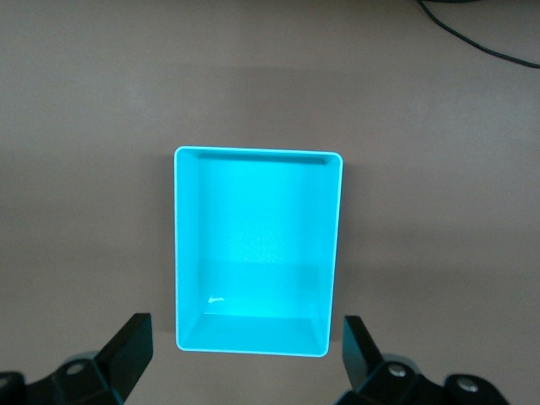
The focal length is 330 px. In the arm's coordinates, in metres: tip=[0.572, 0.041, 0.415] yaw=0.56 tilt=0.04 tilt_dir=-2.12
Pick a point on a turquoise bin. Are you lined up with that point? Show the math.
Turquoise bin: pixel (257, 210)
Spot straight below the gripper: (271, 207)
Gap right in the picture ≈ -0.024 m
Gap up in the picture ≈ -0.004 m
Picture right, in the arm's axes = (cos(yaw), sin(yaw)) = (cos(0.56), sin(0.56)) = (0.847, 0.531)
Picture up, in the arm's axes = (-sin(yaw), cos(yaw)) = (-0.531, 0.847)
Move = gap right × picture right + gap up × picture up = -0.024 × (0.847, 0.531) + (-0.004) × (-0.531, 0.847) = (-0.018, -0.016) m
Target = tip + move = (0.572, 0.041) + (-0.018, -0.016) = (0.554, 0.025) m
Length of the move = √((-0.018)² + (-0.016)²) = 0.024 m
Lined up (within 0.02 m)? 0.024 ≥ 0.02, so no
